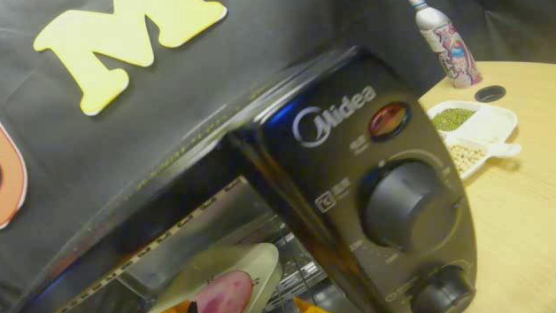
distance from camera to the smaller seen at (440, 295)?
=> 0.102 m
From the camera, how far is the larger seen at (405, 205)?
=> 0.085 m
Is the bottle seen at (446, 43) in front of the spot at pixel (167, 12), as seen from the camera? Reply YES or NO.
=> YES
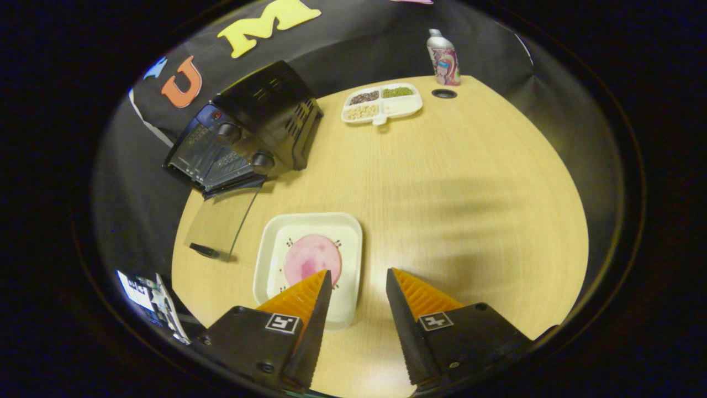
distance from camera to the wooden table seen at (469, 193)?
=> 0.167 m
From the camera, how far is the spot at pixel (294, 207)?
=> 0.257 m
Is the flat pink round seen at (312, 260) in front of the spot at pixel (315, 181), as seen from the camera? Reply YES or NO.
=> YES
